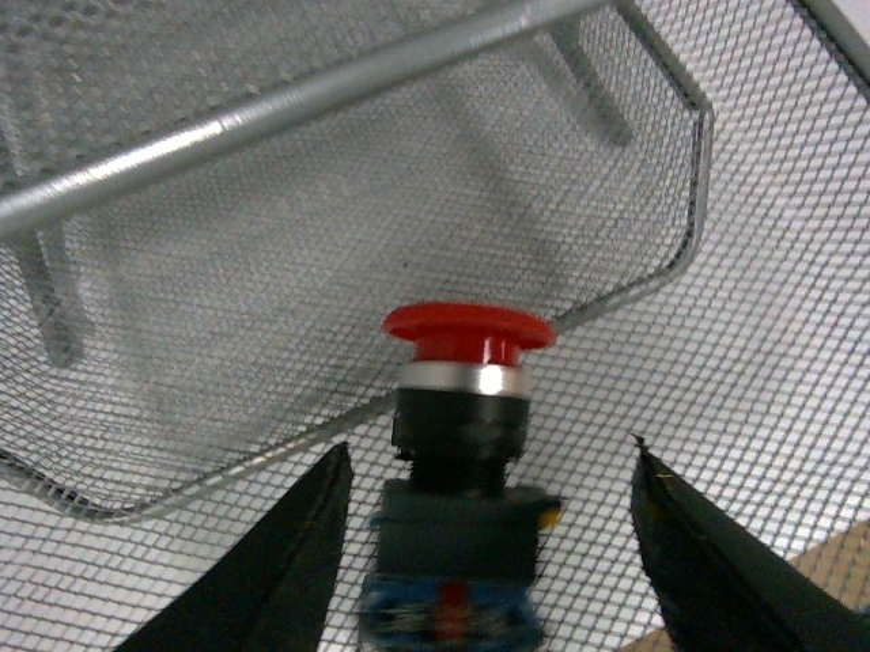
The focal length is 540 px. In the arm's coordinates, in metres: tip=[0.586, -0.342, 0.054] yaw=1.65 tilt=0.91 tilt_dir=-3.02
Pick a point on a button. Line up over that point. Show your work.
Button: at (466, 408)
Going straight down, the gripper lands at: (480, 456)
Error right in the image ≈ -0.003 m
Error up in the image ≈ 0.009 m
Image right, in the arm's axes = (cos(yaw), sin(yaw)) = (cos(1.65), sin(1.65)) = (-0.079, 0.997)
Image up, in the arm's axes = (-sin(yaw), cos(yaw)) = (-0.997, -0.079)
Move = error right × image right + error up × image up = -0.003 × (-0.079, 0.997) + 0.009 × (-0.997, -0.079) = (-0.009, -0.004) m
Goal = tip + move = (0.586, -0.342) + (-0.009, -0.004) = (0.577, -0.346) m
Length of the move = √((-0.009)² + (-0.004)²) = 0.010 m
Already lined up (within 0.02 m)? 0.010 < 0.02, so yes
